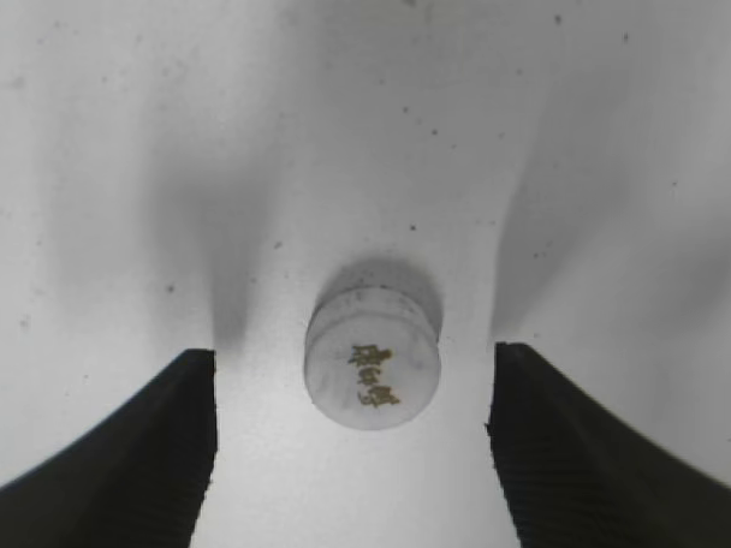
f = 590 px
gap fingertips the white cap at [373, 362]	0.7 centimetres.
